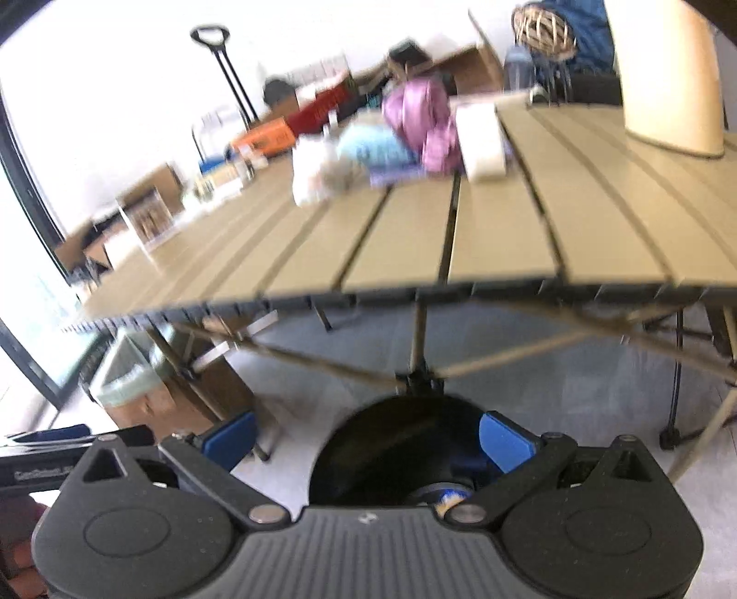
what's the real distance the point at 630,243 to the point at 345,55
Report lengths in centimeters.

120.4cm

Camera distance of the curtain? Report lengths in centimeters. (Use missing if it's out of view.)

missing

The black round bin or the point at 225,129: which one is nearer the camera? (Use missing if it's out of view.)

The black round bin

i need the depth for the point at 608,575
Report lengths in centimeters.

3.3cm

